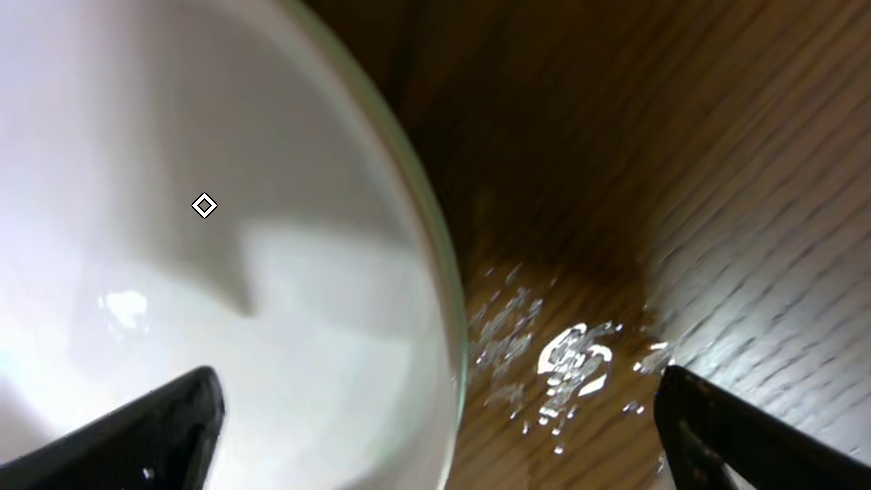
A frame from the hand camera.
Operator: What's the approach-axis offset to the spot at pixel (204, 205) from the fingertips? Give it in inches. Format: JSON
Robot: {"answer_in": 1.7}
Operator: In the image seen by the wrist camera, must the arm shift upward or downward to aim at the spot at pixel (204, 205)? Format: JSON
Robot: {"answer": "up"}
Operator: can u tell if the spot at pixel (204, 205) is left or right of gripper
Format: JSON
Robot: {"answer": "left"}
